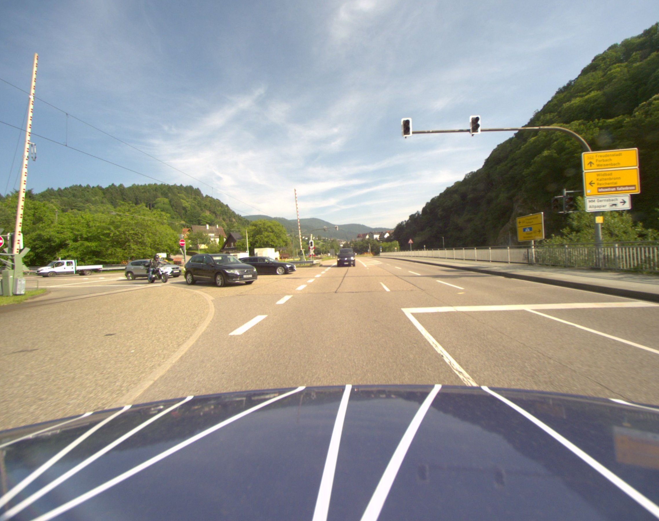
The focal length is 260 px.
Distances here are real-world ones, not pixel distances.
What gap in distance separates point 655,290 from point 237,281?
15.3 meters

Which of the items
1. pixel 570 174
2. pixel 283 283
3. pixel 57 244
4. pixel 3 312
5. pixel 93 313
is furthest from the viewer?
pixel 570 174

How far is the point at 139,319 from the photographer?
7543 millimetres

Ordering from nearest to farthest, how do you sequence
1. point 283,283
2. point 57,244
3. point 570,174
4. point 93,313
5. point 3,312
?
point 93,313, point 3,312, point 283,283, point 57,244, point 570,174

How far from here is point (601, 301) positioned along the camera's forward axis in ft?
24.6

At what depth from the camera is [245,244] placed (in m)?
73.6

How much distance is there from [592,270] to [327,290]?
1359cm

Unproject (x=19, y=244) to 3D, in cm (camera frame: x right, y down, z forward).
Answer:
(-1409, -74, 1323)

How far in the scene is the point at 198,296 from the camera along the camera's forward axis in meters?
11.0

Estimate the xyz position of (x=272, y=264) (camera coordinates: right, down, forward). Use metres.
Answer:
(-4.09, 0.28, 19.83)

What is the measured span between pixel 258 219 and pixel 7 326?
7177 cm

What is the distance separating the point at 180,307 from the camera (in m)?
9.03

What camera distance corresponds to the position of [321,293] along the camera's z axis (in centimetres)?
1090

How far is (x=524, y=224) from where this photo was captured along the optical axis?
15.3m

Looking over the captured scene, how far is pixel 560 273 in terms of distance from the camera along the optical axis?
1273cm

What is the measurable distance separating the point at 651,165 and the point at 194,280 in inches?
3612

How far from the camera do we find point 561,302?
304 inches

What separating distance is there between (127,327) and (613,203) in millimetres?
17889

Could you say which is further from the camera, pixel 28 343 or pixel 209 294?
pixel 209 294

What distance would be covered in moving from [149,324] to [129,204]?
51.9 m

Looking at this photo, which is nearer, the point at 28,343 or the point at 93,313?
the point at 28,343

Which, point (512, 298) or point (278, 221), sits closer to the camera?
point (512, 298)

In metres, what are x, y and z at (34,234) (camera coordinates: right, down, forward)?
(-50.96, -4.57, 50.12)
